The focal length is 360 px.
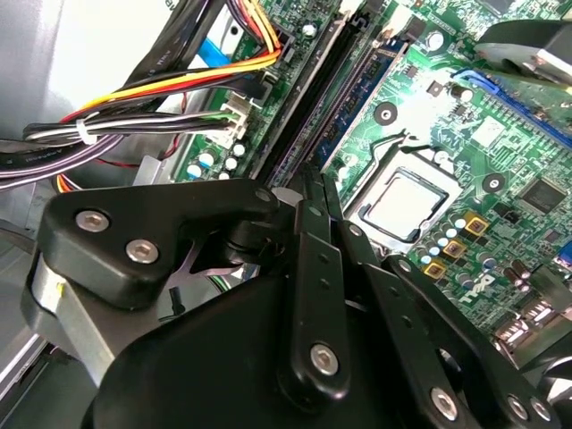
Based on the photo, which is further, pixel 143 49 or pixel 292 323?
pixel 143 49

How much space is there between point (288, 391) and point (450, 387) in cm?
3.5

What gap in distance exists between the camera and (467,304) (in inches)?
9.38

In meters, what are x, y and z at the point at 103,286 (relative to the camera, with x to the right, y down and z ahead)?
(-0.037, 0.015, 0.071)

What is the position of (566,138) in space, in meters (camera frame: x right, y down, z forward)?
(0.138, -0.036, 0.172)

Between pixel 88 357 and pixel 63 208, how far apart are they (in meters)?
0.031

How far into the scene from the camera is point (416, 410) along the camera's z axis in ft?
0.213

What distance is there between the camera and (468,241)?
0.704ft

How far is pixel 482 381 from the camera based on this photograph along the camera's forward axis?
0.087 metres

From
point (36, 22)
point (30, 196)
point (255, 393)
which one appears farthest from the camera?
point (36, 22)

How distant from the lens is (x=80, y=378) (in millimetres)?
228

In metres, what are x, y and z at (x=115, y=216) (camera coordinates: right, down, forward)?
(-0.038, 0.001, 0.080)

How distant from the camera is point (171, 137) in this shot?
0.201 m

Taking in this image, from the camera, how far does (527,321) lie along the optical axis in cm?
23.7

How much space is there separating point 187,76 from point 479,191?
0.167 metres

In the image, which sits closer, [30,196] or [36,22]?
[30,196]

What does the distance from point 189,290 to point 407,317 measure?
194 mm

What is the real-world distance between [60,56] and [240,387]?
20.5 cm

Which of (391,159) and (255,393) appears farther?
(391,159)

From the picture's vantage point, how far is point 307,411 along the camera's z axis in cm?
6.2

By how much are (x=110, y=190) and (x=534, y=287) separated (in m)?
0.251

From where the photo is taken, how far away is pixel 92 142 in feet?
0.448

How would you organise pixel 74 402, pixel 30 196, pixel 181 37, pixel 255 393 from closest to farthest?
pixel 255 393 → pixel 181 37 → pixel 30 196 → pixel 74 402
